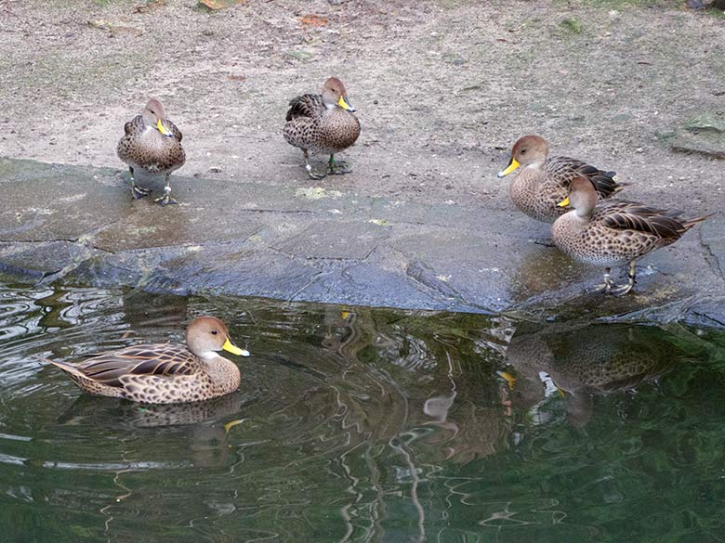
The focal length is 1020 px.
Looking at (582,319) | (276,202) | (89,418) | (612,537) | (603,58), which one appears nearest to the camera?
(612,537)

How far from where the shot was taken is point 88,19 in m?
12.1

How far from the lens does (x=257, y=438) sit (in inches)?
189

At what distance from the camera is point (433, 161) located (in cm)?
858

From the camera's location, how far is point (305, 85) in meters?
10.4

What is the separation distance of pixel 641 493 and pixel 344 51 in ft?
25.6

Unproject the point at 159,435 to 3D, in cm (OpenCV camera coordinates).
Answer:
(-98, 79, 490)

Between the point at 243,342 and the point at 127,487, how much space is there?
1.57 m

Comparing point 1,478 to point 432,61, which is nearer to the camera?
point 1,478

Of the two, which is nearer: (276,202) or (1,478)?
(1,478)

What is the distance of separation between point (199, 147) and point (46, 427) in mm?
4407

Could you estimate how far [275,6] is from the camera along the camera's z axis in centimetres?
1244

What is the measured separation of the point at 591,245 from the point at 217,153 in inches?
147

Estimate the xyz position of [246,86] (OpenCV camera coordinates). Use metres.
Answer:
(-1.18, -1.89, 10.38)

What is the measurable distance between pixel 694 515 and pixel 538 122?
5598mm

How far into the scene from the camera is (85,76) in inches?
416

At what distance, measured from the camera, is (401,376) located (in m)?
5.39

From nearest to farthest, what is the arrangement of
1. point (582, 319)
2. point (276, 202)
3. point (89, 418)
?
point (89, 418), point (582, 319), point (276, 202)

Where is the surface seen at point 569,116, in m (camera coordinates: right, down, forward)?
(1.91, -1.43, 9.37)

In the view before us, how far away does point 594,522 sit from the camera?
4168mm

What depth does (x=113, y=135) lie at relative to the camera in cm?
912

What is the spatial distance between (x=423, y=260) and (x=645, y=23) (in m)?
5.84

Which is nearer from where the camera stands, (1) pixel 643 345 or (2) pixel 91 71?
(1) pixel 643 345
